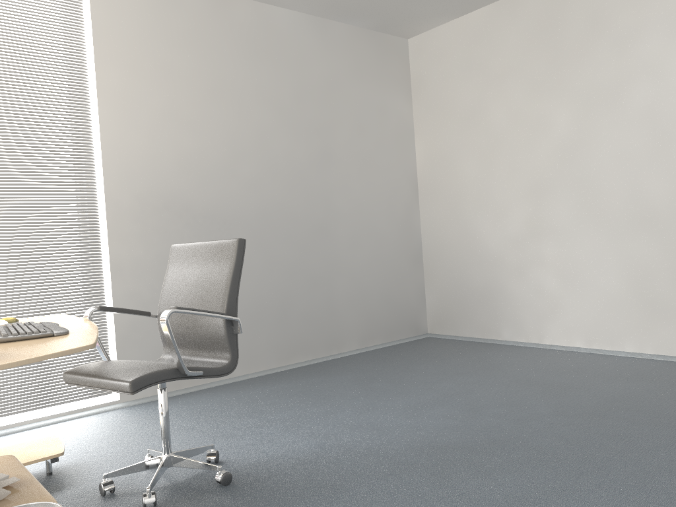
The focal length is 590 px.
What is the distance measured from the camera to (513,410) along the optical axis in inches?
128

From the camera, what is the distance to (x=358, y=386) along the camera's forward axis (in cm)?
404

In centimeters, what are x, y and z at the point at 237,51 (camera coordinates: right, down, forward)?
(-79, -159, 459)

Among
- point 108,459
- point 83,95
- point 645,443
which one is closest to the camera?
point 645,443

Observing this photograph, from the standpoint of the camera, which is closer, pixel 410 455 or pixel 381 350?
pixel 410 455

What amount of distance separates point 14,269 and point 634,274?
425 centimetres

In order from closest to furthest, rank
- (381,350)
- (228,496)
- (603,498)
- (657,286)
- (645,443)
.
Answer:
1. (603,498)
2. (228,496)
3. (645,443)
4. (657,286)
5. (381,350)

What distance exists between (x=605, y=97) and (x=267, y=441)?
349cm

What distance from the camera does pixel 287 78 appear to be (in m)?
4.89

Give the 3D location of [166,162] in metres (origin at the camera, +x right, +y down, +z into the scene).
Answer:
(-1.23, -0.65, 4.19)

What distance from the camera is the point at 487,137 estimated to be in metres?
5.23

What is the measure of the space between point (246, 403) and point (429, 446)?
1.44 m

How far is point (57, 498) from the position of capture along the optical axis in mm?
2475

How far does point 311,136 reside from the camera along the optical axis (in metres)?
5.04

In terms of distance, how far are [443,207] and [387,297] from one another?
1027 mm

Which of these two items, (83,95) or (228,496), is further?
(83,95)

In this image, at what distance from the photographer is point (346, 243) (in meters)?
5.26

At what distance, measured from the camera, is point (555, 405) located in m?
3.28

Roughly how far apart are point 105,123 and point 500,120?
10.6 feet

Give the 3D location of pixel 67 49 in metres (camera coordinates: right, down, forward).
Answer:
(-1.78, -1.34, 3.84)

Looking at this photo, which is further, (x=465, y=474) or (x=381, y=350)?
(x=381, y=350)

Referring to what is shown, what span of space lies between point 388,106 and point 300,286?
202cm

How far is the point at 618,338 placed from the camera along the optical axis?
175 inches
